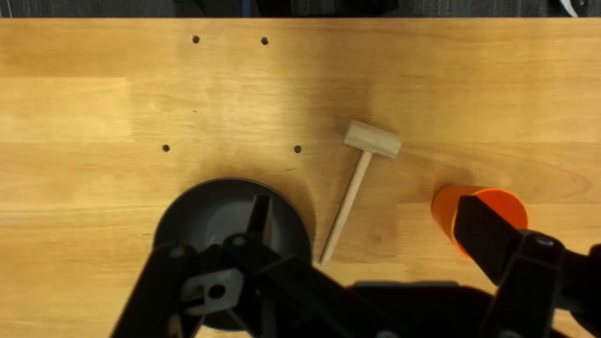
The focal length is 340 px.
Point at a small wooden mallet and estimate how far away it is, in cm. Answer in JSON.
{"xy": [376, 141], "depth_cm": 38.7}
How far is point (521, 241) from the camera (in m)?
0.116
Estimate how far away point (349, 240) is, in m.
0.432
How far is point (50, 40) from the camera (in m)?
0.405
